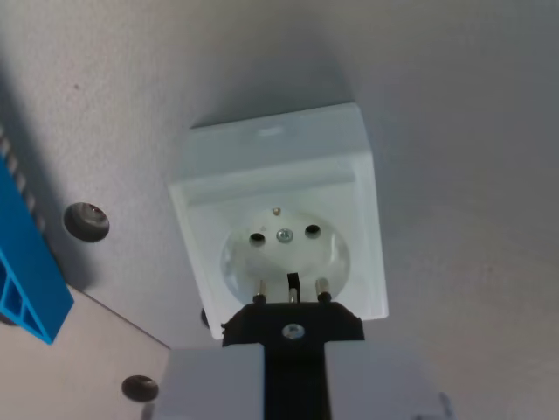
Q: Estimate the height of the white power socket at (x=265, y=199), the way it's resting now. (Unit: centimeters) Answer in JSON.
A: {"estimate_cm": 4.8}
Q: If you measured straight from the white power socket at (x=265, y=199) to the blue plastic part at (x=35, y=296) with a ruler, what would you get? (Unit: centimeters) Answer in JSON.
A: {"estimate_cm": 9.9}
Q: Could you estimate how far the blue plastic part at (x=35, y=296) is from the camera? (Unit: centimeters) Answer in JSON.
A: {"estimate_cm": 20.0}
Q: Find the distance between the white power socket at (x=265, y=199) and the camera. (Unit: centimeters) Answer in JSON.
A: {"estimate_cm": 15.8}
